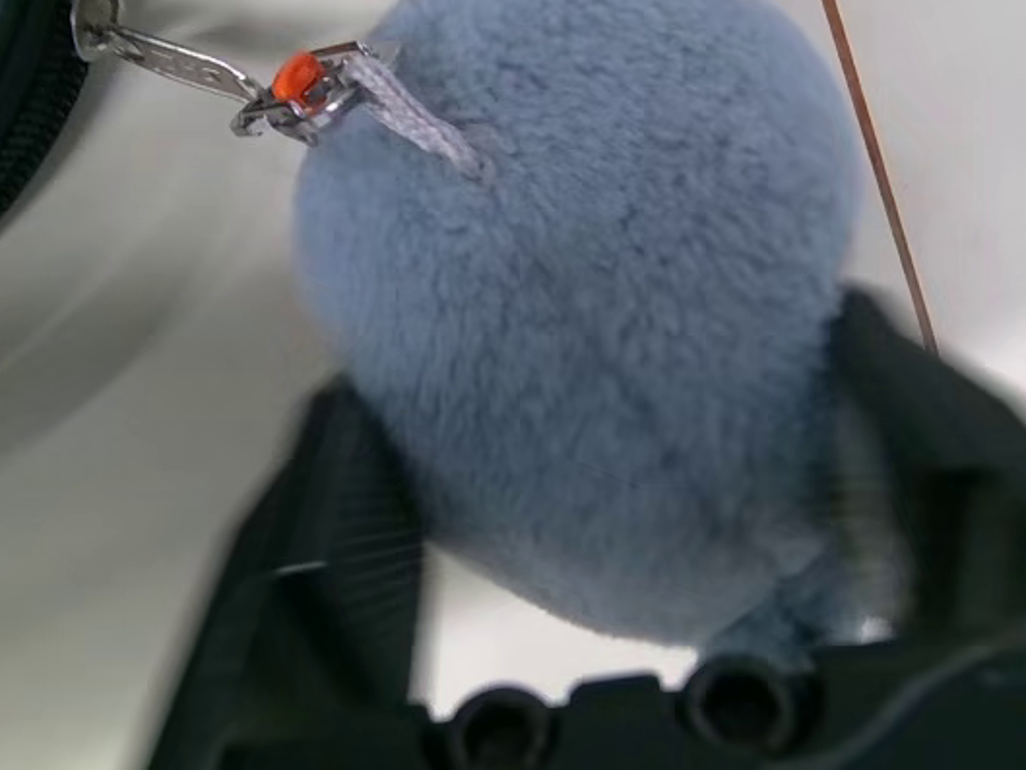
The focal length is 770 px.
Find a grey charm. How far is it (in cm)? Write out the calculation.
Location: (577, 286)
Edges: (314, 306), (839, 299)
Span in pixels = sqrt((839 - 314)**2 + (306 - 299)**2) = 525 px
Real span ~ 5.7 cm
Depth = focal length * real span / span in pixels = 770 * 5.7 / 525 = 8.4 cm
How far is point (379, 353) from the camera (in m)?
0.08
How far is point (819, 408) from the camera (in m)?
0.08
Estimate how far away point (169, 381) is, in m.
0.11
